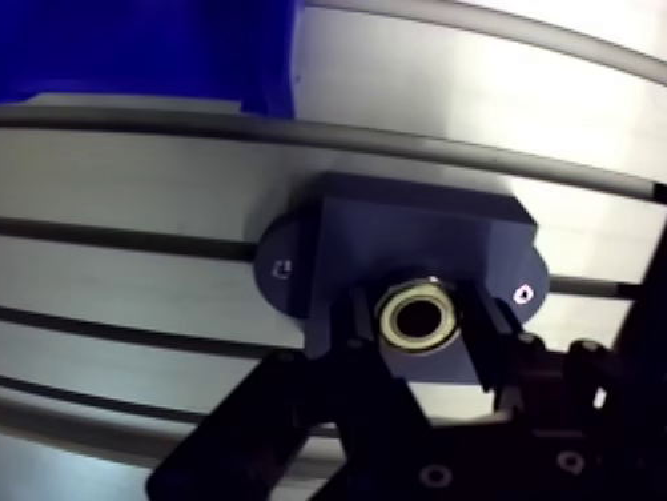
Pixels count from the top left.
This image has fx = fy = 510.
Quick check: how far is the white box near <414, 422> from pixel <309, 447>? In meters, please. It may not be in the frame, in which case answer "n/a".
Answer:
n/a
